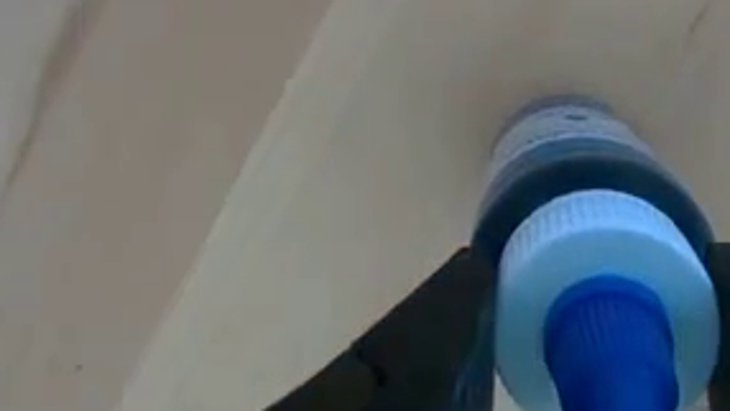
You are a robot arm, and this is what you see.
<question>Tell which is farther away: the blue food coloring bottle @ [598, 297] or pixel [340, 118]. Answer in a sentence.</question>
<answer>Comparing the blue food coloring bottle @ [598, 297] with pixel [340, 118], the object at greater depth is pixel [340, 118].</answer>
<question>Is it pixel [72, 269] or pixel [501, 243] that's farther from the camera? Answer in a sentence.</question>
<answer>As for pixel [72, 269] and pixel [501, 243], the farther away is pixel [72, 269].</answer>
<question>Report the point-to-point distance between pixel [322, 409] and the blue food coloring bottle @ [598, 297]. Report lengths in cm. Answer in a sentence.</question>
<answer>The direct distance between pixel [322, 409] and the blue food coloring bottle @ [598, 297] works out to 3.5 cm.</answer>
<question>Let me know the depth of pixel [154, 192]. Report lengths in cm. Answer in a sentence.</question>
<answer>Measured from the camera, pixel [154, 192] is 20.0 cm away.</answer>
